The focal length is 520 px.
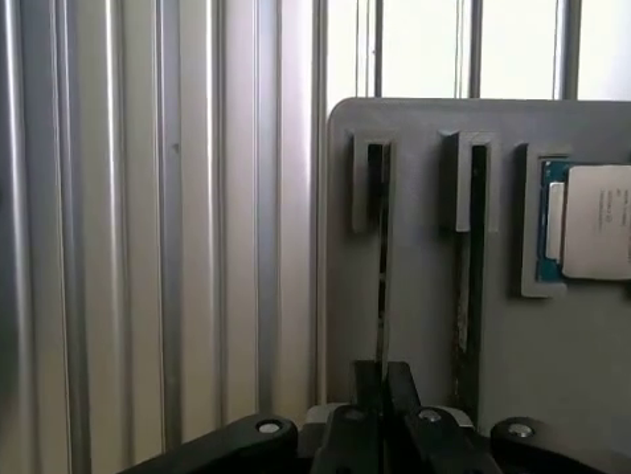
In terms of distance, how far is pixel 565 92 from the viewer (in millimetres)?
203

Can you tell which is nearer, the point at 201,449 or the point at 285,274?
the point at 201,449

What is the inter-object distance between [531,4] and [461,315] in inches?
4.95

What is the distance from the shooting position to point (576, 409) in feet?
0.676

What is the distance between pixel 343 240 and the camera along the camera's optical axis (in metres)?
0.207

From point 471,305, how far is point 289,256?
7.4 centimetres

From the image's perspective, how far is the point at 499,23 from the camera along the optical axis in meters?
0.202

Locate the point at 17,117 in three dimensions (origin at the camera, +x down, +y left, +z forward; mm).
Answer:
(-48, 119, 211)

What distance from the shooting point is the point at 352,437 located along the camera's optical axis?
10.1 centimetres

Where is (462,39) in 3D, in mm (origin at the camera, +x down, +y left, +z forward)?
(-79, -58, 203)

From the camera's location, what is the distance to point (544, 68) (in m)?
0.202

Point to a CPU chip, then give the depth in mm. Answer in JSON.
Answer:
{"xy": [607, 221], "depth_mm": 185}

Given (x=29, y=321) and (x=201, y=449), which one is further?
(x=29, y=321)

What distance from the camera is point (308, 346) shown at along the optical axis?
0.705 feet

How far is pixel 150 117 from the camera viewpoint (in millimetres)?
211

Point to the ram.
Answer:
(381, 252)

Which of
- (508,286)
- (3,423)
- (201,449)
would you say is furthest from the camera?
(3,423)

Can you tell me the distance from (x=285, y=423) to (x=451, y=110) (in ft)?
0.458

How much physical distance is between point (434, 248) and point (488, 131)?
0.049m

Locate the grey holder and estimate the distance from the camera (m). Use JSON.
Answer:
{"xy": [599, 358], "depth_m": 0.204}
